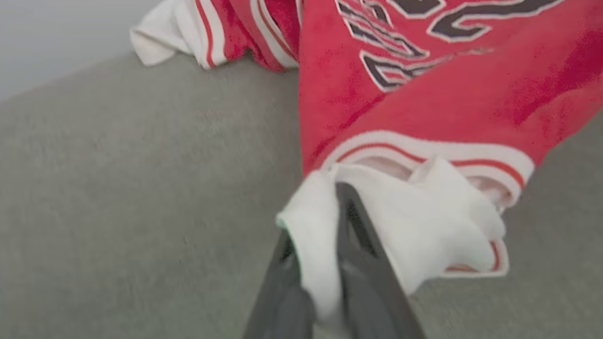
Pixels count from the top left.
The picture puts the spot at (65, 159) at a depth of 0.252 metres.
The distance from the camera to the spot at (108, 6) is 0.380 metres.
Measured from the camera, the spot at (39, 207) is 0.241 metres away.
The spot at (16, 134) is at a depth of 0.263 metres.
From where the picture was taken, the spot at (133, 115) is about 0.262 metres away.
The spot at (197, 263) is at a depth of 0.219 metres.
